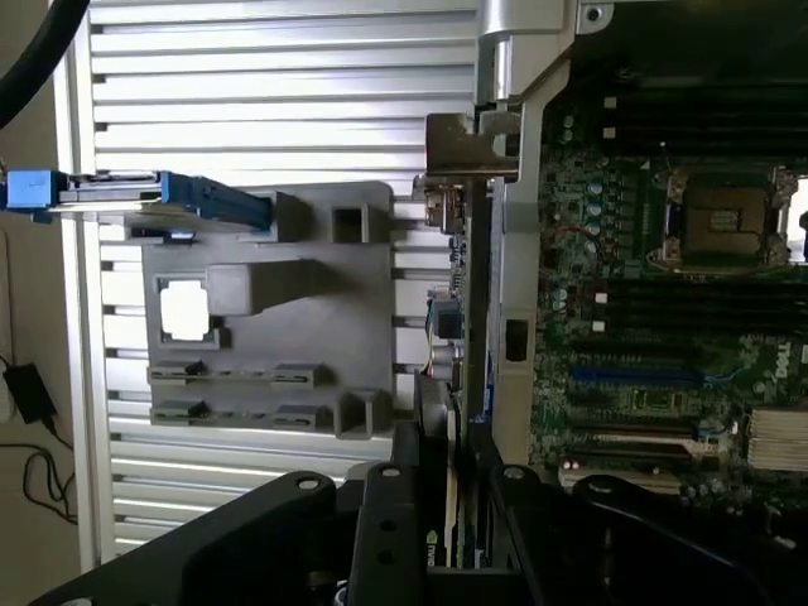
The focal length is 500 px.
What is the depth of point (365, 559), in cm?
7.8
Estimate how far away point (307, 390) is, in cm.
42.1
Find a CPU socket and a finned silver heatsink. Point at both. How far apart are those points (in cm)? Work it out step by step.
CPU socket: pixel (727, 213), depth ≈ 34.9 cm
Finned silver heatsink: pixel (778, 432), depth ≈ 35.7 cm
Offset in the image plane ≈ 16.3 cm
Depth offset = 35.7 − 34.9 = 0.8 cm
Total distance = √(offset in the image plane² + depth offset²) = √(16.3² + 0.8²) = 16.3 cm
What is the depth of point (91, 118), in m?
0.428
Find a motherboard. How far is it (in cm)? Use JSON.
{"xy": [672, 379], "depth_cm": 36.7}
